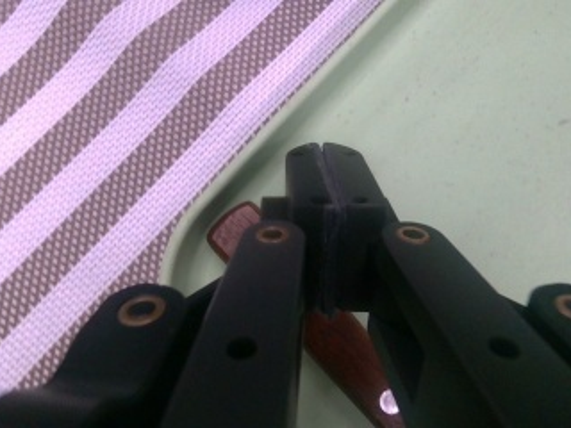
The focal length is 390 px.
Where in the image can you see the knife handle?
(234, 230)

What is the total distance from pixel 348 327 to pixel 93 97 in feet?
0.320

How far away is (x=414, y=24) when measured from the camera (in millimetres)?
115

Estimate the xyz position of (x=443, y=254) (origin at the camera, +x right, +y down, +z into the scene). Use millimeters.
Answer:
(30, 8, 72)

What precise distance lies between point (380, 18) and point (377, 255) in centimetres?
7.1

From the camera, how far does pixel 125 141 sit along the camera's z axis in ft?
0.372

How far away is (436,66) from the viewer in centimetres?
11.4

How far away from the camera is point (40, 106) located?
11.4 cm

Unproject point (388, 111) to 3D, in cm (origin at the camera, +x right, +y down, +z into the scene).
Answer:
(3.0, -3.0, 11.2)

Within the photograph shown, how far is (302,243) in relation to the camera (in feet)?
0.245

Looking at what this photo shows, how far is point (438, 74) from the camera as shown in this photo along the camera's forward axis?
4.48 inches

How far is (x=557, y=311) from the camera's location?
0.201ft

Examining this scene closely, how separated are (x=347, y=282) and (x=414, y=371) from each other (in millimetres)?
23

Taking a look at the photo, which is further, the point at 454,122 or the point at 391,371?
the point at 454,122

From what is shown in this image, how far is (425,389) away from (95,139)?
106mm

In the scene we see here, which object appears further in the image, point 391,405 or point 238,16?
point 238,16

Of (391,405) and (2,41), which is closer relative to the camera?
(391,405)

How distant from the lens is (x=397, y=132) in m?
0.112
